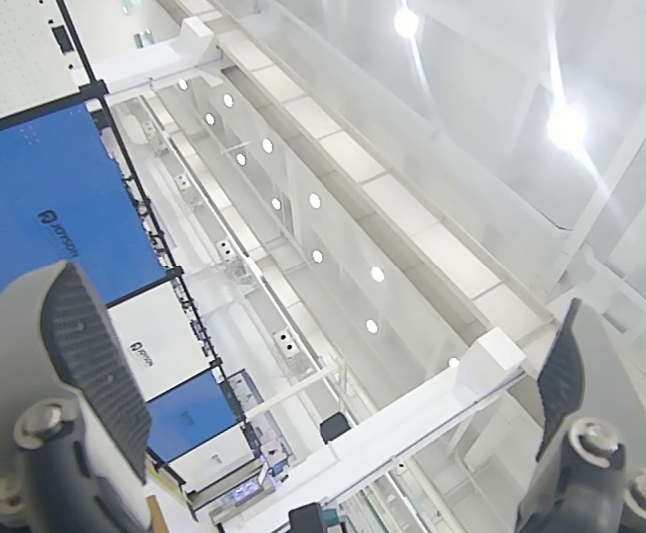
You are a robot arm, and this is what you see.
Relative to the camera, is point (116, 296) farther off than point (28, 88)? yep
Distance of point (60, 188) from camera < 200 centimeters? nope
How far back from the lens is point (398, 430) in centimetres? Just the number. 591
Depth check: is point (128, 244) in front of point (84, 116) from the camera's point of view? nope
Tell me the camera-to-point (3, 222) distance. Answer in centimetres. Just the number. 242
